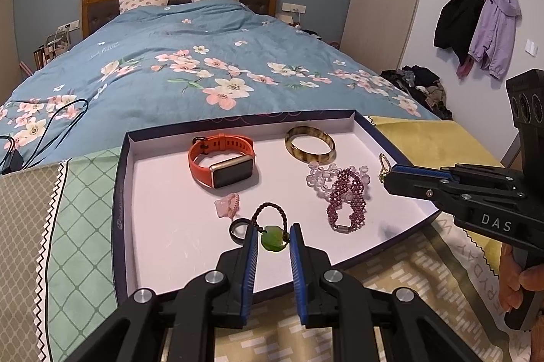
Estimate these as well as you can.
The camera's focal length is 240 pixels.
Operator: Sharing only one half of the picture, left or right, which half would mostly leave out the tray at (170, 236)?
Robot: Right
Operator: If the camera may only move in a straight line, which of the green pendant or the orange watch is the longer trip to bump?
Robot: The orange watch
